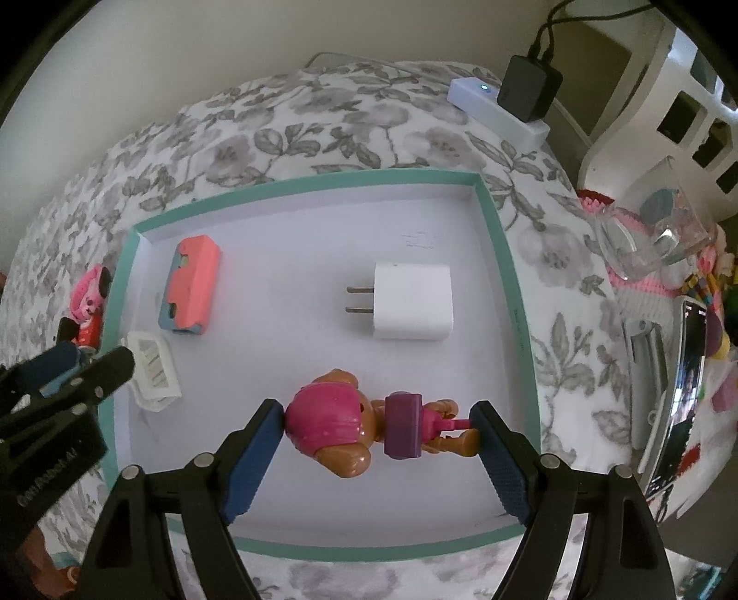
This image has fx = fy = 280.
<question>Is the spot at pixel (486, 178) set back farther from the camera than the spot at pixel (522, 400)?
A: No
B: Yes</question>
<answer>B</answer>
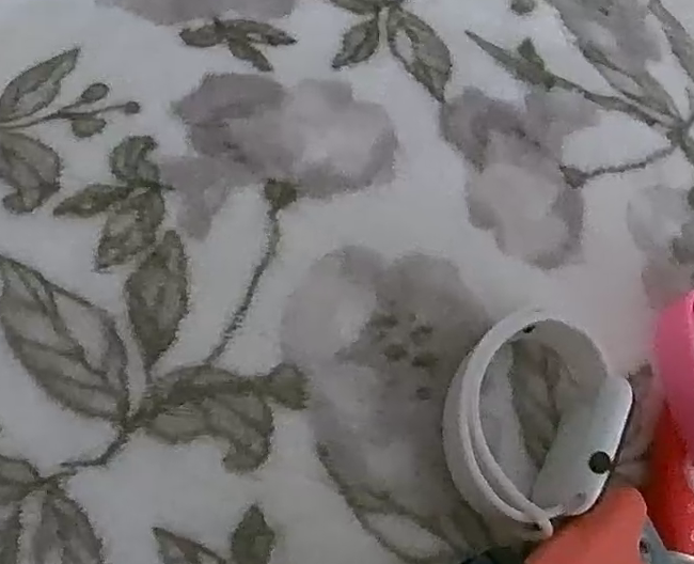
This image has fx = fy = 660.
<question>Is the spot at pixel (329, 5) set back farther from the camera than the spot at pixel (498, 356)?
A: No
B: Yes</question>
<answer>B</answer>
